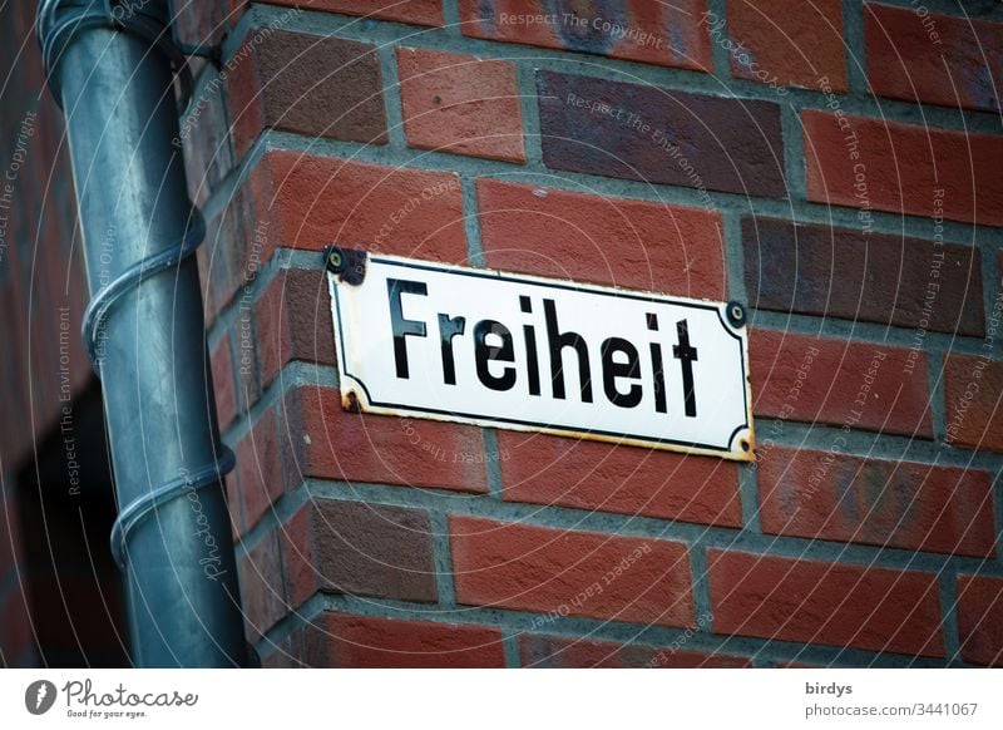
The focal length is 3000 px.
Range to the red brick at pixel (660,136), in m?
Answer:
2.182
